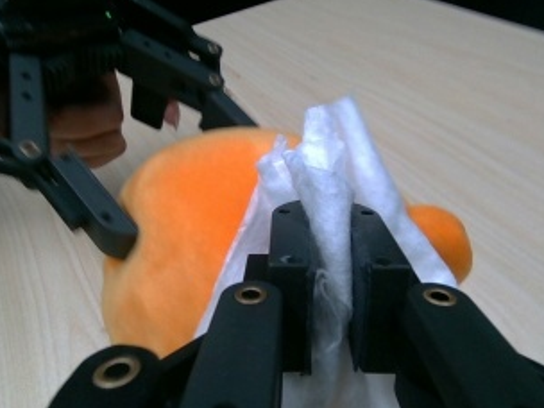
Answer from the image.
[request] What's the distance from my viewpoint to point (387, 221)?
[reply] approximately 11.3cm
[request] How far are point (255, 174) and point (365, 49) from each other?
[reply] approximately 36.2cm
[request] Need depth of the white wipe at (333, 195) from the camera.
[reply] approximately 9.7cm
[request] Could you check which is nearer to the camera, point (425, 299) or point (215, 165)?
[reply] point (425, 299)
